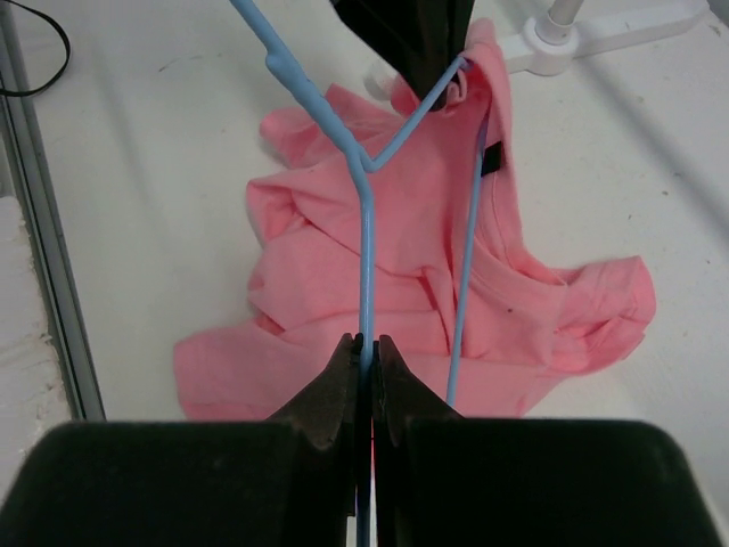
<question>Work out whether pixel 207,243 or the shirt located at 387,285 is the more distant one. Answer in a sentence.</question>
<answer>Comparing pixel 207,243 with the shirt located at 387,285, the object at greater depth is pixel 207,243.</answer>
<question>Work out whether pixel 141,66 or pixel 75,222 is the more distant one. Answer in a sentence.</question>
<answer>Comparing pixel 141,66 with pixel 75,222, the object at greater depth is pixel 141,66.</answer>
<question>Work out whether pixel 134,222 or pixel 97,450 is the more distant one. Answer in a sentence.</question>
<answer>Comparing pixel 134,222 with pixel 97,450, the object at greater depth is pixel 134,222.</answer>
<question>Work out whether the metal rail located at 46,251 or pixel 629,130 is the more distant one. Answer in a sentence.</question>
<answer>Comparing the metal rail located at 46,251 with pixel 629,130, the object at greater depth is pixel 629,130.</answer>
